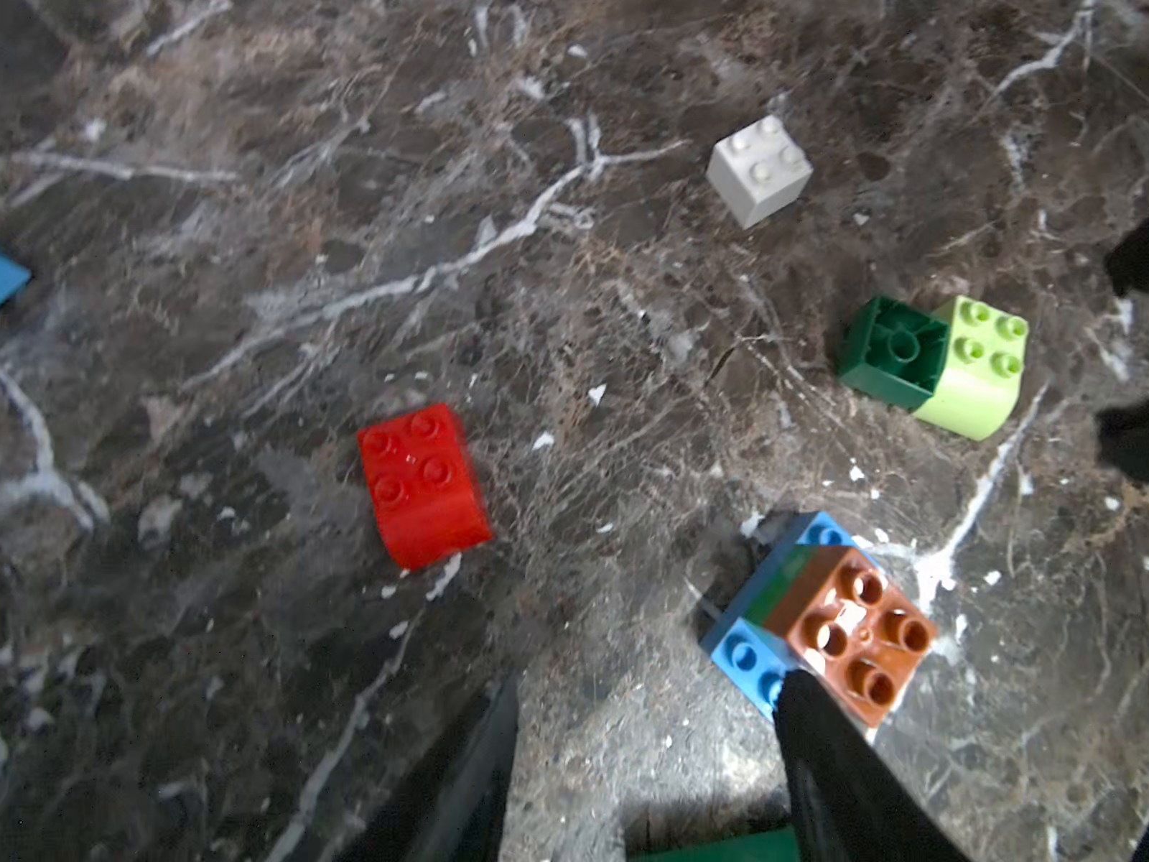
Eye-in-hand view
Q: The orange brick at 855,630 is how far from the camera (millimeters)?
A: Roughly 128 mm
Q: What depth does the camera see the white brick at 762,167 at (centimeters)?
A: Roughly 20.6 cm
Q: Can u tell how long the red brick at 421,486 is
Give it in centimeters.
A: Roughly 5.0 cm
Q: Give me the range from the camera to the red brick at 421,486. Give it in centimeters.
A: Roughly 16.5 cm
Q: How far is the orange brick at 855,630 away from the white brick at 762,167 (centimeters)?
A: Roughly 17.1 cm
